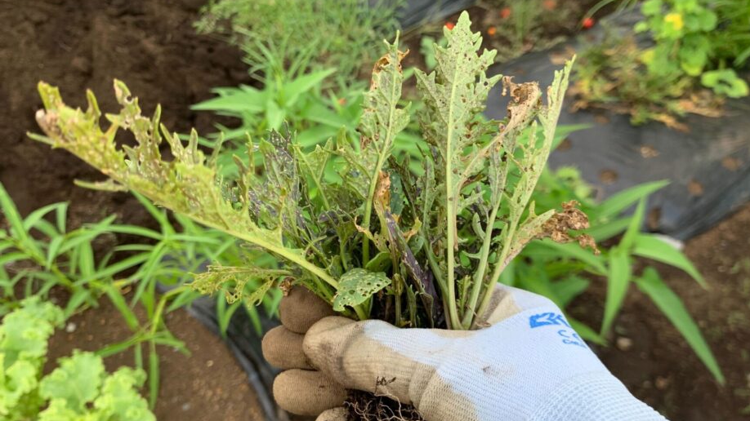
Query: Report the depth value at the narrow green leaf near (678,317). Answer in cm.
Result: 56.2 cm
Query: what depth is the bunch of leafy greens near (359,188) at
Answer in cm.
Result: 38.0 cm
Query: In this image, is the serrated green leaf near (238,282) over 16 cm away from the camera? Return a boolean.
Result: True
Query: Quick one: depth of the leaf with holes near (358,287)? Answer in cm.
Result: 35.6 cm
